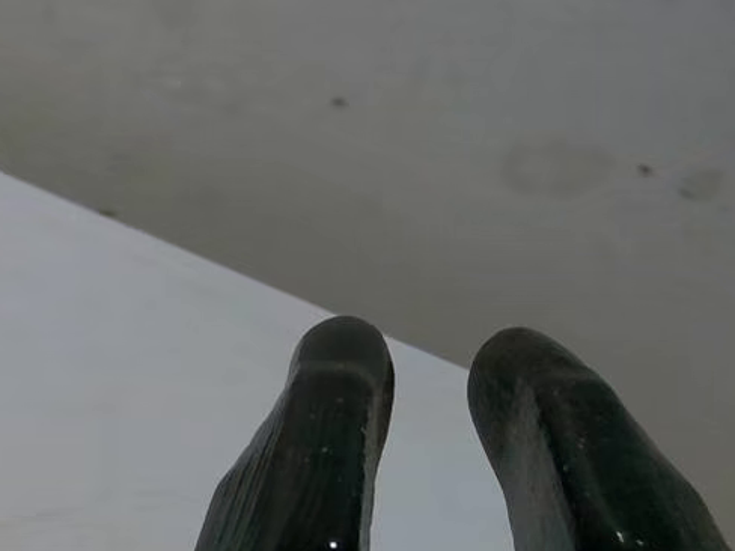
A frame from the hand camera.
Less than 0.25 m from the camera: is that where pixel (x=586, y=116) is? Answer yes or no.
no

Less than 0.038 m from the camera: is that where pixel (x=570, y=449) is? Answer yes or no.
no

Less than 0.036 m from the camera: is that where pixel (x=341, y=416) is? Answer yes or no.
no

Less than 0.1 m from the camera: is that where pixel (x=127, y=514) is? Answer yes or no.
no

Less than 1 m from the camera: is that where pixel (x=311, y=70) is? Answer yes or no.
yes

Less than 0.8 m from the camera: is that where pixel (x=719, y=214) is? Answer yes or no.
yes

